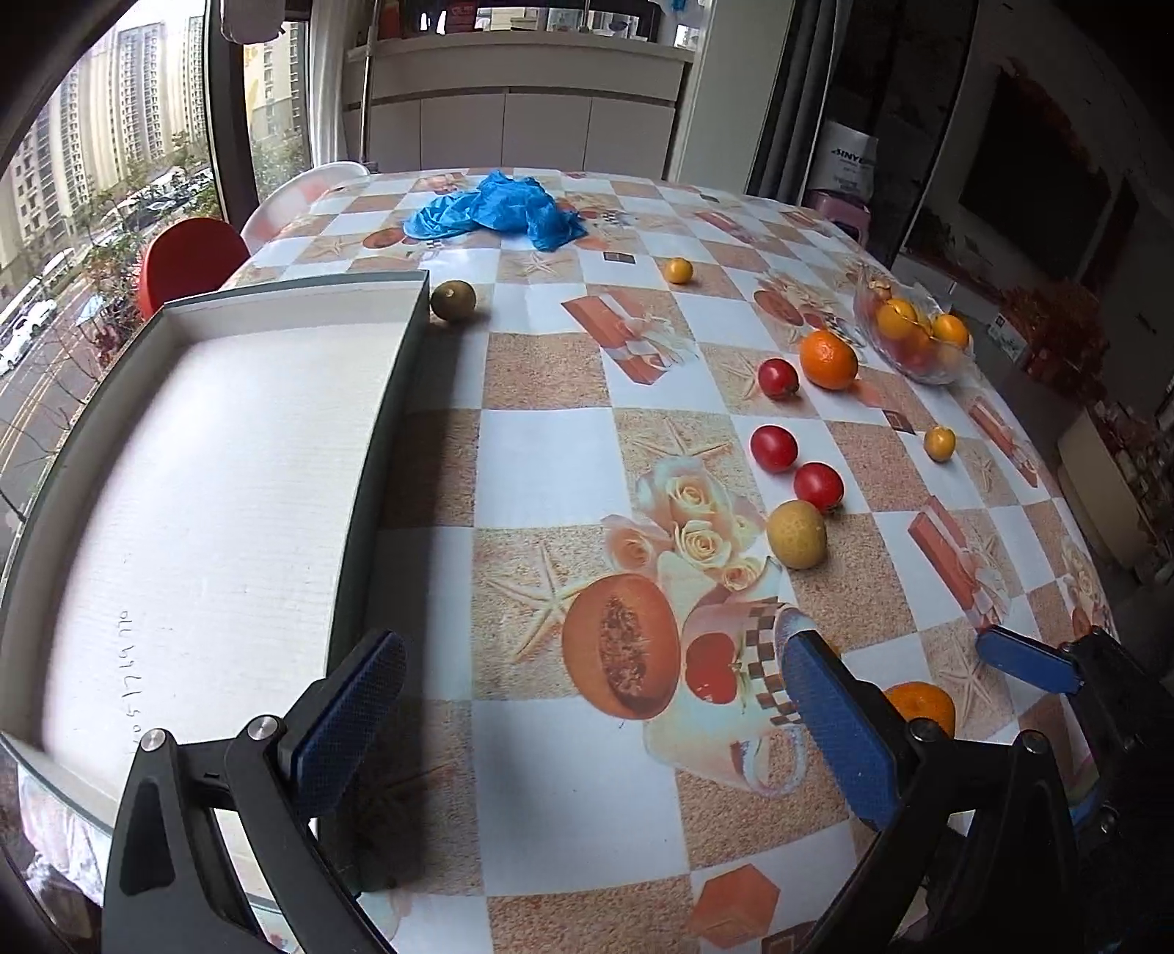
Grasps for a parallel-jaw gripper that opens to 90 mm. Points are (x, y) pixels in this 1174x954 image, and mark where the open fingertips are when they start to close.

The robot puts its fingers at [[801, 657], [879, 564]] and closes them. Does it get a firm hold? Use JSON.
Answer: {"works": false, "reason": "misses"}

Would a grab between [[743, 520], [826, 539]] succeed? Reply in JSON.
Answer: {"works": true}

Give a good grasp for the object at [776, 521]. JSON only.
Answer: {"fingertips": [[745, 505], [831, 585]]}

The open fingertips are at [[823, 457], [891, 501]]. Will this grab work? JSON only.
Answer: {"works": false, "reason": "misses"}

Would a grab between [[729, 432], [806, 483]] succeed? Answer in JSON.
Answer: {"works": true}

